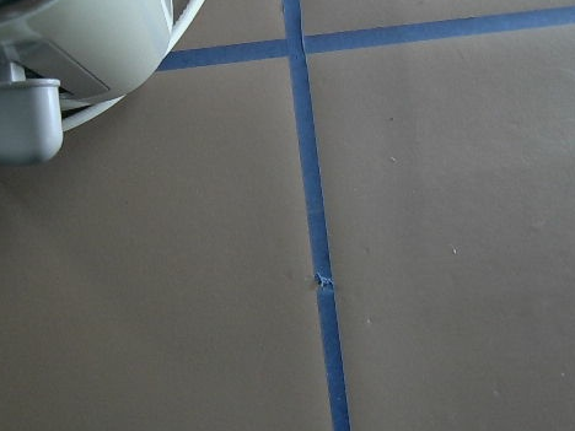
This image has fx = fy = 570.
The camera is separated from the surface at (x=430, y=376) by 33.9 centimeters.
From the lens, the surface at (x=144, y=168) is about 31.1 centimeters away.
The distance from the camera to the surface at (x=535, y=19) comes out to 33.3 centimeters.
